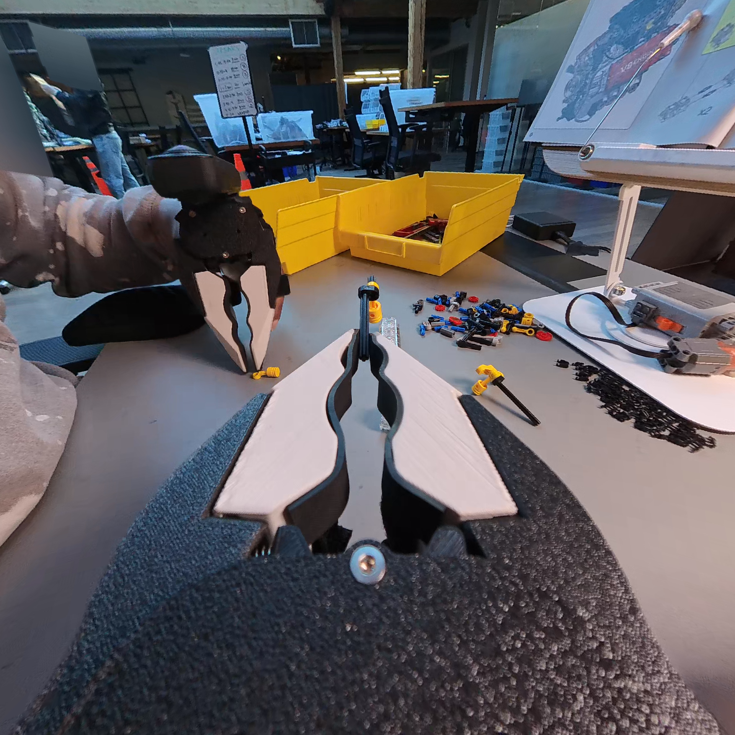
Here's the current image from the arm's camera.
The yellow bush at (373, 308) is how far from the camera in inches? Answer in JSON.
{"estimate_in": 6.6}

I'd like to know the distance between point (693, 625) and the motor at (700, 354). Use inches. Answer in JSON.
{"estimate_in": 8.4}

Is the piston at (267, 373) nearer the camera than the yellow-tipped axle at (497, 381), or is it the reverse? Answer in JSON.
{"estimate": "yellow-tipped axle"}

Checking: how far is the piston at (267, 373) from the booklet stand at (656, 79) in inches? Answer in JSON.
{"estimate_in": 16.0}

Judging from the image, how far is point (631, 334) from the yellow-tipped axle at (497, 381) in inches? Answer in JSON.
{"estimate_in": 6.8}

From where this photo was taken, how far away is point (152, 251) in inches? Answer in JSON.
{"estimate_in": 13.8}

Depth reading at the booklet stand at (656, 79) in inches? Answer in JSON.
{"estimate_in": 9.6}

